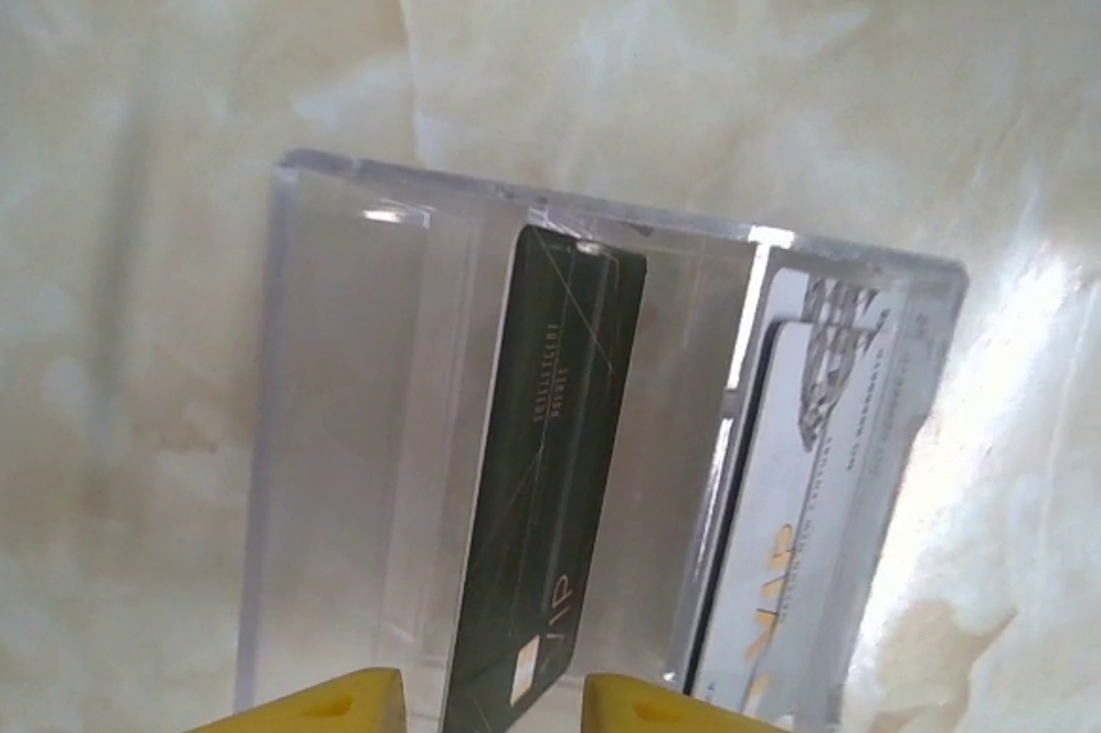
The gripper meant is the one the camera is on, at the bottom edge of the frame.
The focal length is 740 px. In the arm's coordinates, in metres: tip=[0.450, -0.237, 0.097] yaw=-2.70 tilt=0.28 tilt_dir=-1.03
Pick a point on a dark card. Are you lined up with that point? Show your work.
Dark card: pixel (547, 488)
Where the gripper would land: (498, 647)
Gap right in the image ≈ 0.007 m
Gap up in the image ≈ 0.021 m
Image right, in the arm's axes = (cos(yaw), sin(yaw)) = (cos(-2.70), sin(-2.70)) = (-0.904, -0.427)
Image up, in the arm's axes = (-sin(yaw), cos(yaw)) = (0.427, -0.904)
Move = gap right × image right + gap up × image up = 0.007 × (-0.904, -0.427) + 0.021 × (0.427, -0.904) = (0.003, -0.022) m
New position = tip + move = (0.450, -0.237) + (0.003, -0.022) = (0.453, -0.259) m
Length of the move = √(0.003² + (-0.022)²) = 0.022 m
Lined up (within 0.02 m)? 0.022 ≥ 0.02, so no
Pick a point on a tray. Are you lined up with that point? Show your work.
Tray: pixel (330, 413)
Where the gripper would land: (498, 647)
Gap right in the image ≈ -0.039 m
Gap up in the image ≈ 0.026 m
Image right, in the arm's axes = (cos(yaw), sin(yaw)) = (cos(-2.70), sin(-2.70)) = (-0.904, -0.427)
Image up, in the arm's axes = (-sin(yaw), cos(yaw)) = (0.427, -0.904)
Move = gap right × image right + gap up × image up = -0.039 × (-0.904, -0.427) + 0.026 × (0.427, -0.904) = (0.046, -0.007) m
New position = tip + move = (0.450, -0.237) + (0.046, -0.007) = (0.496, -0.244) m
Length of the move = √(0.046² + (-0.007)²) = 0.047 m
Lined up (within 0.02 m)? 0.047 ≥ 0.02, so no
